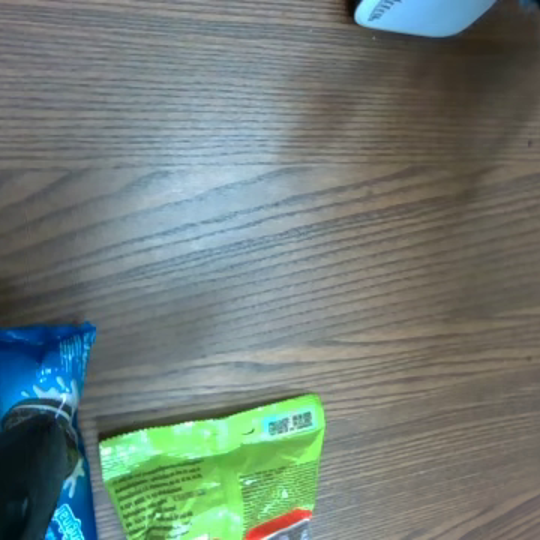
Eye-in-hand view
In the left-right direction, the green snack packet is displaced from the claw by 6 centimetres left.
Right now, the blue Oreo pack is 21 centimetres from the gripper tips.
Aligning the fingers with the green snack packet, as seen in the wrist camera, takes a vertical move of 18 centimetres down.
